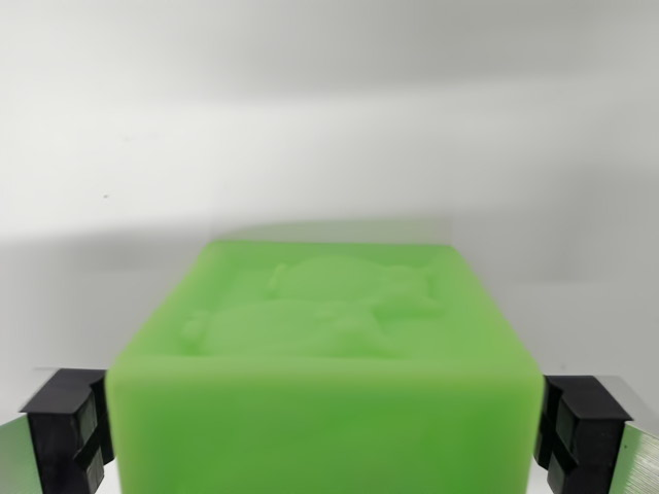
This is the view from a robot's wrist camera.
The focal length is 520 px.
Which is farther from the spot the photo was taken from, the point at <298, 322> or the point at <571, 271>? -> The point at <571, 271>.
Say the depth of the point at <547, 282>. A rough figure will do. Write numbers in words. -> Five inches.
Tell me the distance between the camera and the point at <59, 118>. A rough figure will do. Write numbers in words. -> Four inches.
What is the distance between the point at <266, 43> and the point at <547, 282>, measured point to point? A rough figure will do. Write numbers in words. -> Three inches.
